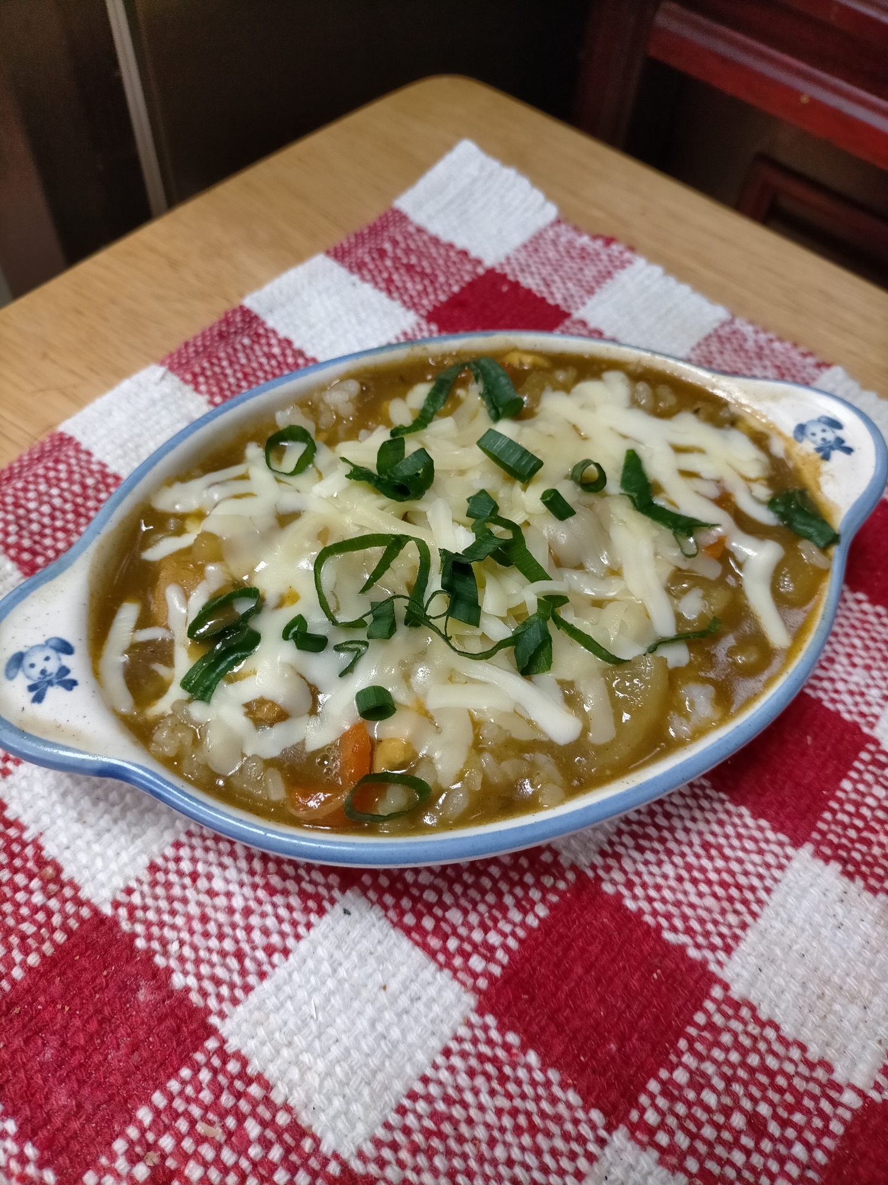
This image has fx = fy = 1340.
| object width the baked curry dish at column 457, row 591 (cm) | 11 |
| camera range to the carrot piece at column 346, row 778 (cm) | 28 |
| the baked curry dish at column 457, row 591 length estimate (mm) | 168 |
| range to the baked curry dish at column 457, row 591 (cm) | 29 |
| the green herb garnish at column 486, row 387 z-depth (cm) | 34 |
